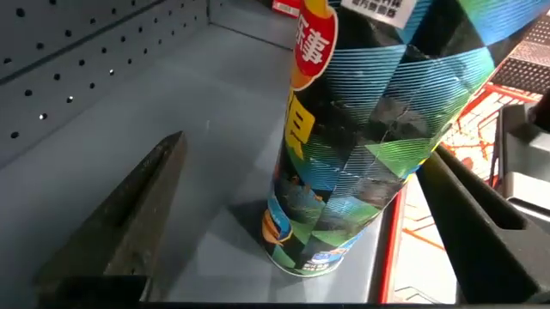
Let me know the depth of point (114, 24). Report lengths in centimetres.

25.9

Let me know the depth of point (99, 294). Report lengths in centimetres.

6.1

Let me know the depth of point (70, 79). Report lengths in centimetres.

23.5

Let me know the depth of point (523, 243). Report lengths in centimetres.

7.2

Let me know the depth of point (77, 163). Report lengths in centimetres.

21.2

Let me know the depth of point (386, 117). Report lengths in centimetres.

8.2

